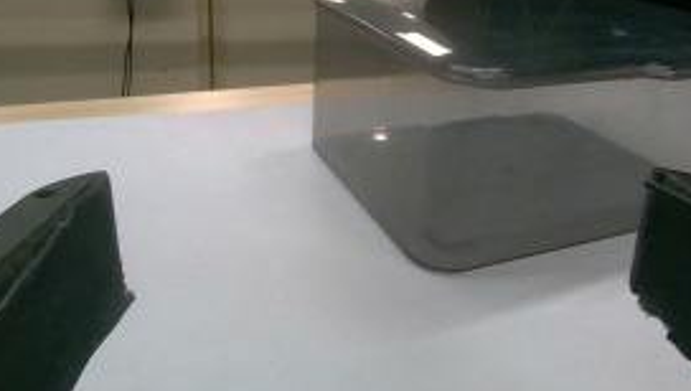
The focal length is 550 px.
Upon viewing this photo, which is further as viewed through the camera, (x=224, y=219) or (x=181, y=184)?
(x=181, y=184)

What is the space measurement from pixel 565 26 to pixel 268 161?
0.618 ft

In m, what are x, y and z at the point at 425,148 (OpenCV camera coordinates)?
(0.035, -0.021, 0.246)

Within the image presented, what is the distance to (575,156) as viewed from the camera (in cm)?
26.0

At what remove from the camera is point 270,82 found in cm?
164.1

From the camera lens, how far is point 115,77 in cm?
140.1

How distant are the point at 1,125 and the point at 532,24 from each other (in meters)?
0.343

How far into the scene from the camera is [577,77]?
23.5cm

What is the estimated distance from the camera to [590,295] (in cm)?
26.4

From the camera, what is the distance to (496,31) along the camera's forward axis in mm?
261

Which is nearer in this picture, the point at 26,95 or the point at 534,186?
the point at 534,186

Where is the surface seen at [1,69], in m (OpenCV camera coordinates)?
(-0.838, -0.305, 1.280)

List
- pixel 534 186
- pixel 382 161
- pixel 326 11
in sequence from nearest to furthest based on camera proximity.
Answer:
pixel 534 186 → pixel 382 161 → pixel 326 11

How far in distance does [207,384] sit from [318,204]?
133 mm

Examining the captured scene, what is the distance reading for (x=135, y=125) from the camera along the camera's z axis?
38.0cm

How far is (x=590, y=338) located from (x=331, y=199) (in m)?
0.148

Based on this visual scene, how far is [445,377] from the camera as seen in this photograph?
21.4 centimetres
